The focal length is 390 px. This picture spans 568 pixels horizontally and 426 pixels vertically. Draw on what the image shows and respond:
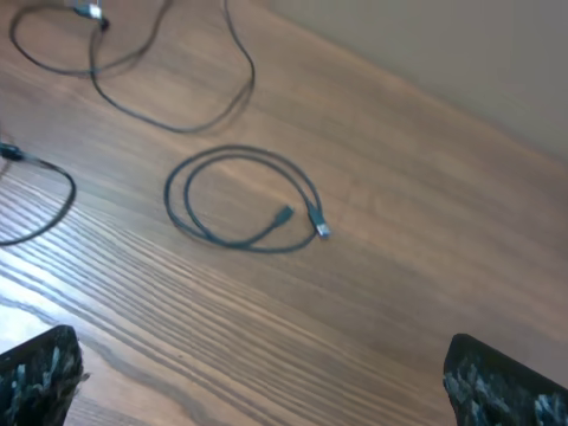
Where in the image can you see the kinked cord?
(2, 150)

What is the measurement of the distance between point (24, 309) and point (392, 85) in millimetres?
636

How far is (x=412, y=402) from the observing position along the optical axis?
40.4 centimetres

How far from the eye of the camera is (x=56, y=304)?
1.103ft

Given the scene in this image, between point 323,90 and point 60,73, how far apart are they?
1.229 ft

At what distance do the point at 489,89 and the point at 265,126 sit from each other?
1.418 ft

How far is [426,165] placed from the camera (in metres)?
0.61

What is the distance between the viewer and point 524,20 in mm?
597

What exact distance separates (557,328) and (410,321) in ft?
0.77

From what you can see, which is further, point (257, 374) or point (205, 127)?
point (205, 127)

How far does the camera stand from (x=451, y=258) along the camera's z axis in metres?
0.53

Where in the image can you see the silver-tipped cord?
(179,127)

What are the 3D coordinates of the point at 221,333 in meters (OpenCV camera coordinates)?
(-0.061, 0.118, 0.374)

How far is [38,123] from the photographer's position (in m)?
0.42

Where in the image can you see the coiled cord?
[285,215]

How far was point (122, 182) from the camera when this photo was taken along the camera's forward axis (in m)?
0.42

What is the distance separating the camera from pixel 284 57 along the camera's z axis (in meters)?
0.63

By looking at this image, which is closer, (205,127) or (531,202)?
(205,127)

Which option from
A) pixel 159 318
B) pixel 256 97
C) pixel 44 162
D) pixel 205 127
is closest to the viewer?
pixel 159 318

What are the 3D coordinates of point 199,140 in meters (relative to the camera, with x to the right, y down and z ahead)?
(-0.108, -0.092, 0.483)
